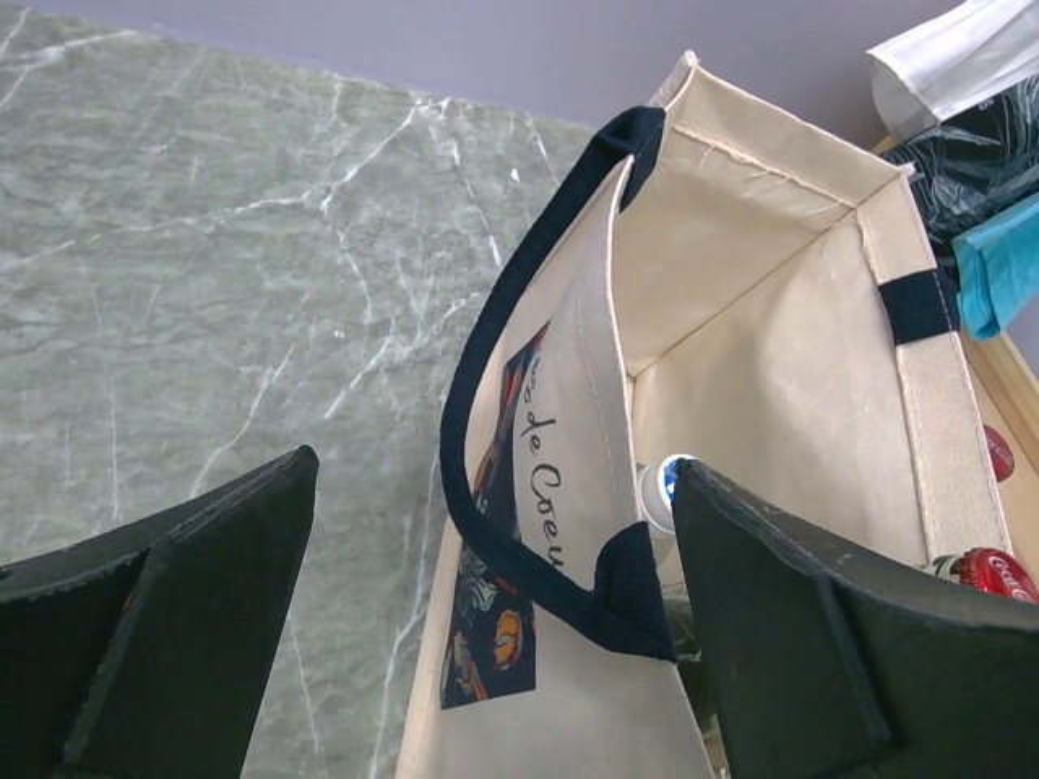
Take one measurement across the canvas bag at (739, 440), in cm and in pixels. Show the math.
Physical size ≈ 23.8 cm
Opposite edges: (447, 403), (988, 472)
Size in pixels = sqrt((988 - 447)^2 + (472 - 403)^2) = 545 px
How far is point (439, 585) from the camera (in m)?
0.40
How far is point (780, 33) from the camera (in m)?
0.63
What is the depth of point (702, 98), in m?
0.31
